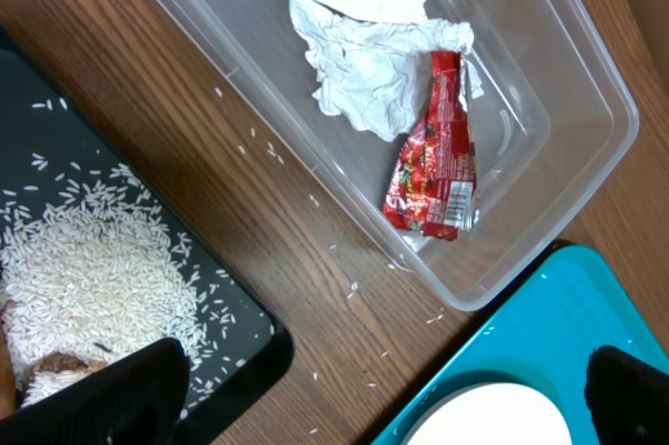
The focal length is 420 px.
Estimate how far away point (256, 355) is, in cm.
30.1
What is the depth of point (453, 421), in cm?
36.0
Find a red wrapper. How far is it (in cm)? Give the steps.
Position in the image: (432, 188)
Edges: (422, 233), (462, 82)
Apparent size = √((462 - 422)² + (233 - 82)²) = 156 px
Actual size ≈ 11.1 cm
Depth = focal length × actual size / apparent size = 420 × 11.1 / 156 = 29.9 cm
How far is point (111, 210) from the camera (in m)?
0.263
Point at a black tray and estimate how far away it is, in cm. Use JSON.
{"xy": [21, 129], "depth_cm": 24.4}
